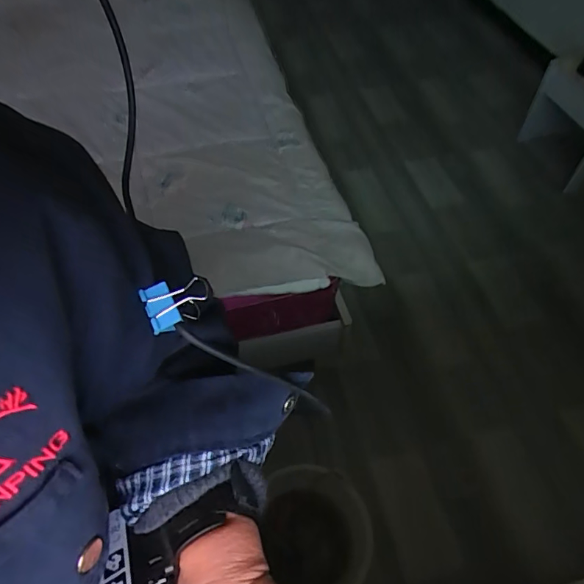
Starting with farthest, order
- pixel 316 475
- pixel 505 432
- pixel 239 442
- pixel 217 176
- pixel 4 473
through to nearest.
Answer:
pixel 505 432 > pixel 217 176 > pixel 316 475 > pixel 239 442 > pixel 4 473

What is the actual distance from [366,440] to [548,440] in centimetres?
52.8

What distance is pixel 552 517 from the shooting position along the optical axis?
3.843 feet

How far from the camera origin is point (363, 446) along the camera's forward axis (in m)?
1.239

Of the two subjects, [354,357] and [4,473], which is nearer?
[4,473]

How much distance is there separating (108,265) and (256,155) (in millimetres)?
1028

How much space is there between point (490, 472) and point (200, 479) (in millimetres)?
1192

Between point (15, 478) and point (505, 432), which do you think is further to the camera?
point (505, 432)

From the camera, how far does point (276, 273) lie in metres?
1.014

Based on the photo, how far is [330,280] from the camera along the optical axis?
1049 millimetres

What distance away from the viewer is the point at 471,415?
1320 mm

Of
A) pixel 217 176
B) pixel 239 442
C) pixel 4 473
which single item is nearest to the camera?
pixel 4 473

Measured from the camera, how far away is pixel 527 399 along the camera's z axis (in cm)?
135.9

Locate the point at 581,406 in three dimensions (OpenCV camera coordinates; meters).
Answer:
(0.873, 0.345, 1.406)

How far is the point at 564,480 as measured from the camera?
124.2 centimetres

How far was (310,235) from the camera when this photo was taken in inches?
42.42

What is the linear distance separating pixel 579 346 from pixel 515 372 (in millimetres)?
316

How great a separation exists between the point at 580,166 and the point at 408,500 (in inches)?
67.75

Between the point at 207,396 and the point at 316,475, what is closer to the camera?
the point at 207,396

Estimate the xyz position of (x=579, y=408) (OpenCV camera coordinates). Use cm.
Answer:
(86.4, 35.0, 139.9)

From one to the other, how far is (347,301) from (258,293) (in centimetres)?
29.5

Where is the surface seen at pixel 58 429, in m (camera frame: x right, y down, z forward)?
(-0.090, 0.053, 0.180)

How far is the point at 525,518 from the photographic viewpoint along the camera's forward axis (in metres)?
1.169
